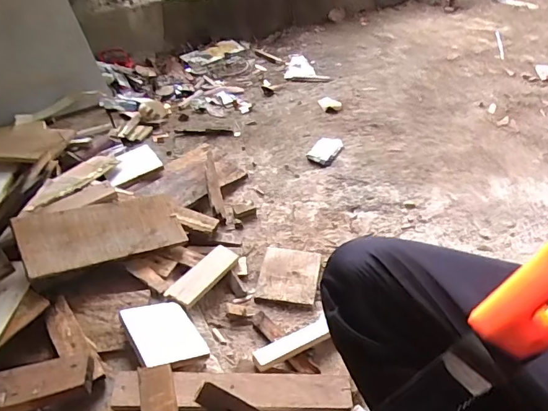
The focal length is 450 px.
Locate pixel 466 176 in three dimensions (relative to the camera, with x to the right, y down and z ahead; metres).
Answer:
(0.503, -0.077, 1.160)

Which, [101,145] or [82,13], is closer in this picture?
[101,145]

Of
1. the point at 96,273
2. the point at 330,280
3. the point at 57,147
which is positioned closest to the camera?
the point at 330,280

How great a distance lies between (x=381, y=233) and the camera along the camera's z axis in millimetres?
1024

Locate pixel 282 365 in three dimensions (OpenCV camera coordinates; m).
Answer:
(0.015, 0.264, 0.741)

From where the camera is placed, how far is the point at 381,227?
103.4cm

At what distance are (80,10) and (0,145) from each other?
62.9 cm

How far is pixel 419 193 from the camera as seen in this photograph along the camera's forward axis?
111.7 centimetres

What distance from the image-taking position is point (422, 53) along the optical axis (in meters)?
1.866

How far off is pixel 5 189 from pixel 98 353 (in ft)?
1.833

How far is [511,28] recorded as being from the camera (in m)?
2.006

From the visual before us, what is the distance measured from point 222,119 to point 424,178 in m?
0.644

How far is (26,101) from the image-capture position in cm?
128.0

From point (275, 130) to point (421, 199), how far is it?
497 mm

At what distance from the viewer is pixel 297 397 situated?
66.7 centimetres

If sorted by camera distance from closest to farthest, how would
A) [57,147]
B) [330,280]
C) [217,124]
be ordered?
[330,280], [57,147], [217,124]

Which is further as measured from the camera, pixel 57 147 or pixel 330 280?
pixel 57 147

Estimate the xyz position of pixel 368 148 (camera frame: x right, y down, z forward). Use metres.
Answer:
(0.275, -0.166, 1.293)

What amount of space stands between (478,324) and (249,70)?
1.566 metres

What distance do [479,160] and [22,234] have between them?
1089 mm

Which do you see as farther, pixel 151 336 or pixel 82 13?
pixel 82 13

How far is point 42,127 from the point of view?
4.014 feet

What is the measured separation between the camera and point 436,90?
61.79 inches
